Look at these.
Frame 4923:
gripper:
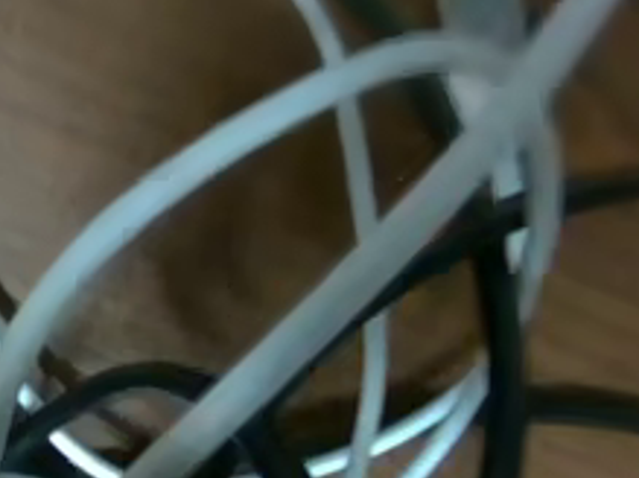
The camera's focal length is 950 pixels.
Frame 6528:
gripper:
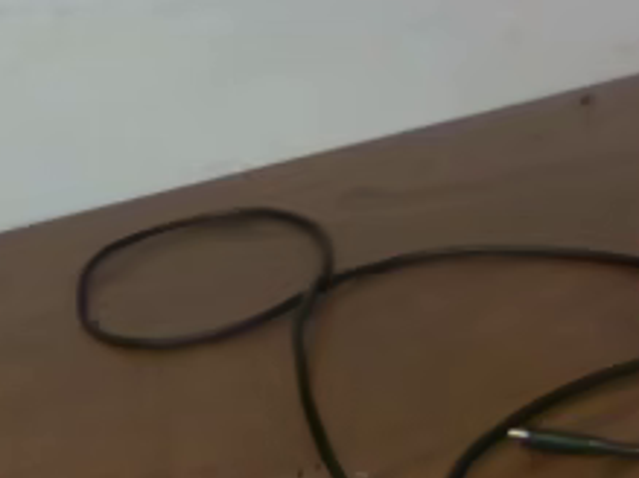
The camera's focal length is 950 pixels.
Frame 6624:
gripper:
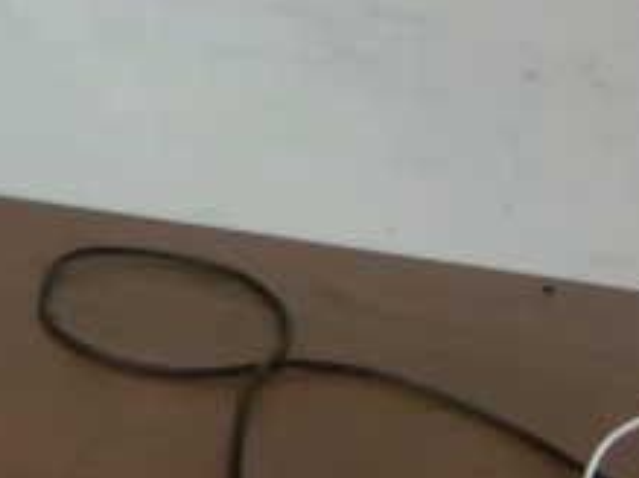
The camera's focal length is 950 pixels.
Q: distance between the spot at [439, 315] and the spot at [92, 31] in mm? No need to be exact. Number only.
268

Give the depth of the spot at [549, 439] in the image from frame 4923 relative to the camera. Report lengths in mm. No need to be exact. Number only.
173

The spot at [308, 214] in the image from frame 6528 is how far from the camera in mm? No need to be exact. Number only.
564

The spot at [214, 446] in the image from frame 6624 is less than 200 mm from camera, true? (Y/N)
N

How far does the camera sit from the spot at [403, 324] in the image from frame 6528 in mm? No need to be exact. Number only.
448

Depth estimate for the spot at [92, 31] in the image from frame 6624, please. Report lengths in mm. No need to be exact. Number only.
564

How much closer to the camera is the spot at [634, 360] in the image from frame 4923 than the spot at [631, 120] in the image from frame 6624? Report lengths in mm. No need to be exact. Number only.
494

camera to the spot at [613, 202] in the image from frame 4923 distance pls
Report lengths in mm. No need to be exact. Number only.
171

